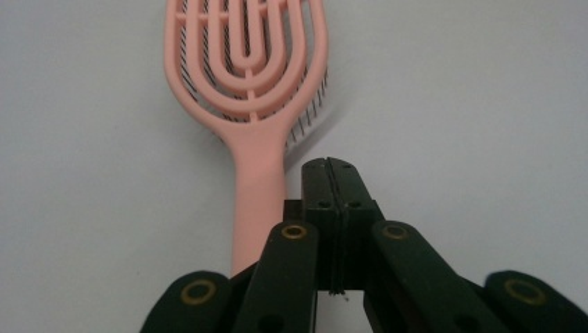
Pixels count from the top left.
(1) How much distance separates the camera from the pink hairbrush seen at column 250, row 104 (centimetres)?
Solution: 12.8 cm
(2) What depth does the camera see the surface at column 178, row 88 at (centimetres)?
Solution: 12.8 cm
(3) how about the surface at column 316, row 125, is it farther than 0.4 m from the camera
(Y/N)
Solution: N
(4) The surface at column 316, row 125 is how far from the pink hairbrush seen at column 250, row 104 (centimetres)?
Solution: 4.1 cm
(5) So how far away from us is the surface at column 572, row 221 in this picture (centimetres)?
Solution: 13.5 cm
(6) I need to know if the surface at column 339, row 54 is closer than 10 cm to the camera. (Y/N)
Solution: N
